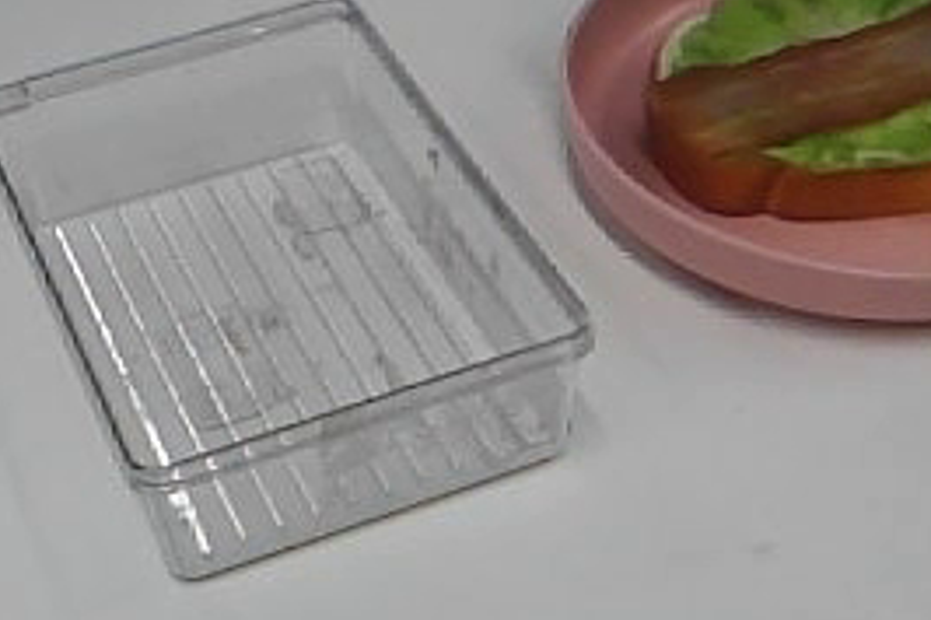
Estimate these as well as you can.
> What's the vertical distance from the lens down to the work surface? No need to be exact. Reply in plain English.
The camera is 359mm above the work surface.
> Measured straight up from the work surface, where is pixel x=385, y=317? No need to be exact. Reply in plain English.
Pixel x=385, y=317 is 0mm above the work surface.
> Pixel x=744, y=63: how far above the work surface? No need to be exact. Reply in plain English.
Pixel x=744, y=63 is 34mm above the work surface.
